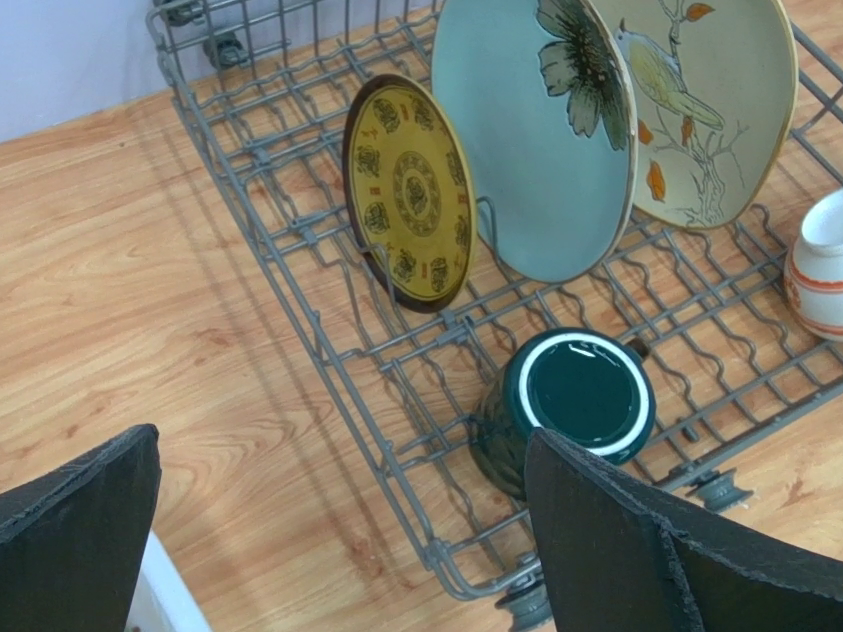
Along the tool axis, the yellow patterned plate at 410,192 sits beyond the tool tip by 28.5 centimetres.
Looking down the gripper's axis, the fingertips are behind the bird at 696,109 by 31.0 centimetres.
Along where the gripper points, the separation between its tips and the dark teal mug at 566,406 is 12.5 centimetres.
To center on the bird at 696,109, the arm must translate right.
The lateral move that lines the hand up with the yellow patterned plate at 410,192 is 4.2 centimetres to the right.
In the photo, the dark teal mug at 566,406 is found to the right of the gripper.
